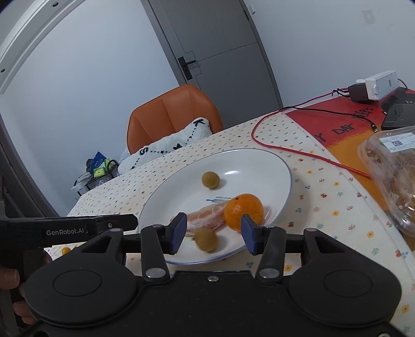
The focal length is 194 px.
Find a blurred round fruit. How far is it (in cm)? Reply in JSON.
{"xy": [206, 239], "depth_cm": 19.6}
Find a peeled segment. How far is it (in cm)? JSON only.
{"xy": [208, 216], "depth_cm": 22.1}
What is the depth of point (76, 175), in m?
2.056
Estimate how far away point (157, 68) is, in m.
1.603
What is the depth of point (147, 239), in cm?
8.1
